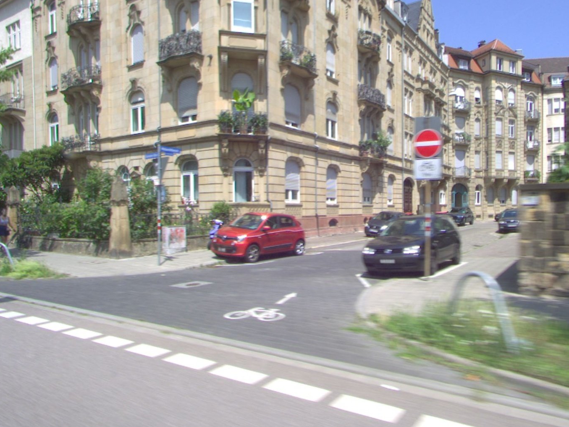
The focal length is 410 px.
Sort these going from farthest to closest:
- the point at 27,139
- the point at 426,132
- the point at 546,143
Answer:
the point at 546,143 > the point at 27,139 > the point at 426,132

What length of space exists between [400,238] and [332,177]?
624 inches

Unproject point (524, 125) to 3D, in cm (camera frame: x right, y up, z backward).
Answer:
(3021, 1062, -4922)

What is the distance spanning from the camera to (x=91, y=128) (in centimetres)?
2622

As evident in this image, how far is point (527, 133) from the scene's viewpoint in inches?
2063

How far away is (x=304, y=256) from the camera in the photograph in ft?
49.9

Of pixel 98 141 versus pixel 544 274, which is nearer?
pixel 544 274

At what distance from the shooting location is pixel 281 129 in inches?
811

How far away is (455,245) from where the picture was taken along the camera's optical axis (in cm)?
1116

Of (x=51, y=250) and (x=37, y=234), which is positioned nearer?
(x=51, y=250)

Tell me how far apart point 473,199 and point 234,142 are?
36289mm

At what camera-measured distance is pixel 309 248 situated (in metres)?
17.7

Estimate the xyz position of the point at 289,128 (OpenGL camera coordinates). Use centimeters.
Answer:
(29, 412, -2096)

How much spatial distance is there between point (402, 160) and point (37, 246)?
26.1 metres

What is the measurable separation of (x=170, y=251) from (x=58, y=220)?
4691mm

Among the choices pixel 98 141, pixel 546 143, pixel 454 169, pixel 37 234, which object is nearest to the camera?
pixel 37 234

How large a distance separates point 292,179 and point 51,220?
1073cm

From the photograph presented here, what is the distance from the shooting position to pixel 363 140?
28.2 metres

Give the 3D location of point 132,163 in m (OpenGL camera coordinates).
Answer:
(-8.29, 2.66, -23.73)

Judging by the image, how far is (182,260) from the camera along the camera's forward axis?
14.0 m

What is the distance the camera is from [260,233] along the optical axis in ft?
45.6

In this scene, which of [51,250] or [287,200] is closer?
[51,250]

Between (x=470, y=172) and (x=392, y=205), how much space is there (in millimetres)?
19330
